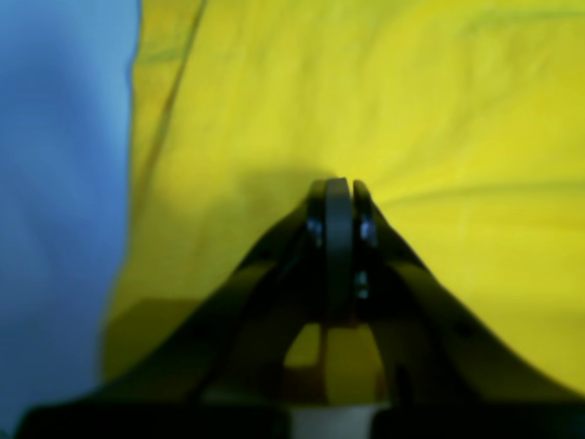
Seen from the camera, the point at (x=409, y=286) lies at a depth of 0.070 m.
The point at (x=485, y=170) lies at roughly 0.133 m from the camera.
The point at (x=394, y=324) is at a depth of 0.078 m.
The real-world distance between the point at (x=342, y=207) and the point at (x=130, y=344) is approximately 0.101 m.
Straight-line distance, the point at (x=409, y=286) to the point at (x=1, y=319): 0.159 m.
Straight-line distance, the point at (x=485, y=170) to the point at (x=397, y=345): 0.095 m.
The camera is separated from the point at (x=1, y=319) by 0.143 m.
